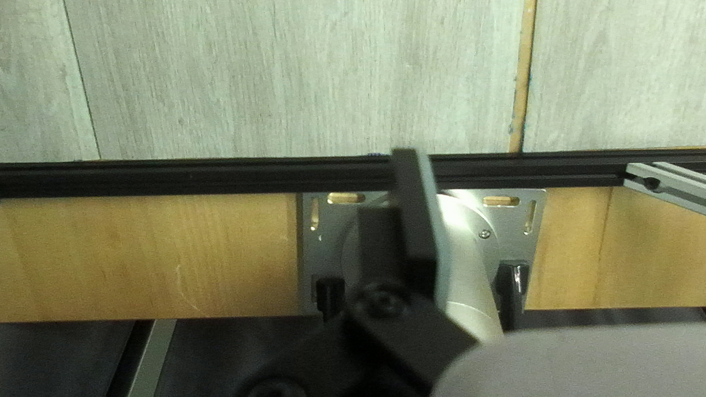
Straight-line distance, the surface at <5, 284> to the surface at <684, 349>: 59.5 centimeters.
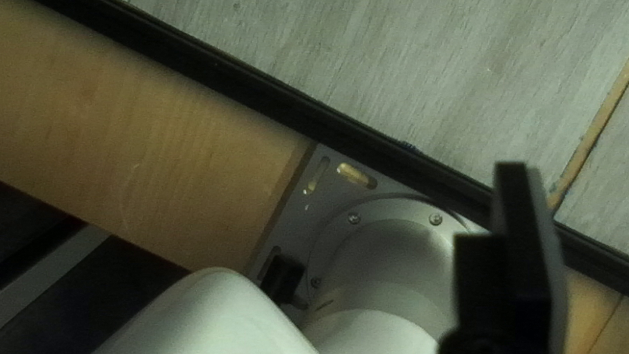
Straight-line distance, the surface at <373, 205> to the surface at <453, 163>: 6.2 centimeters.
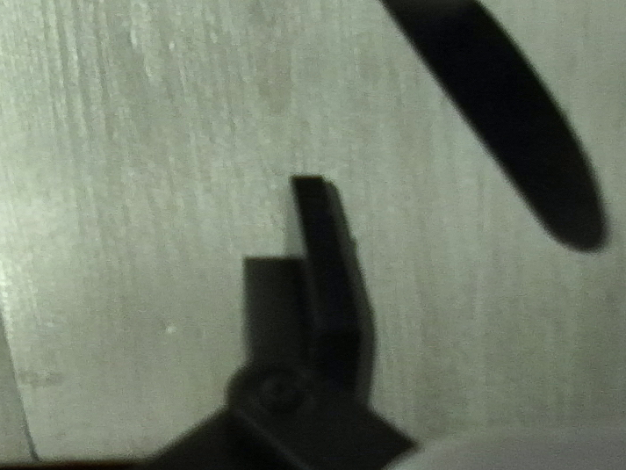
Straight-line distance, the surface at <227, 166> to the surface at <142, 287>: 7.1 centimeters.
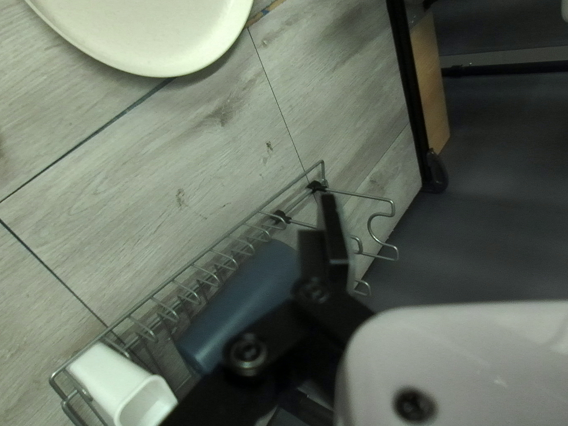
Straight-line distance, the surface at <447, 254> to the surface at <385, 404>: 75.3 centimeters.
